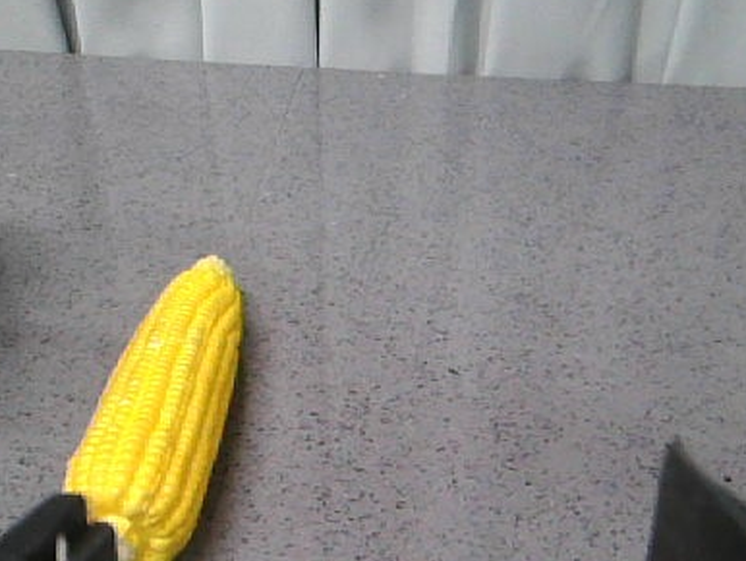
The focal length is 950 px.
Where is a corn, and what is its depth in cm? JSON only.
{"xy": [140, 469], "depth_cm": 33.2}
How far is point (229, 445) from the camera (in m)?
0.408
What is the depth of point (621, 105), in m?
0.699
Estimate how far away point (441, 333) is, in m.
0.474
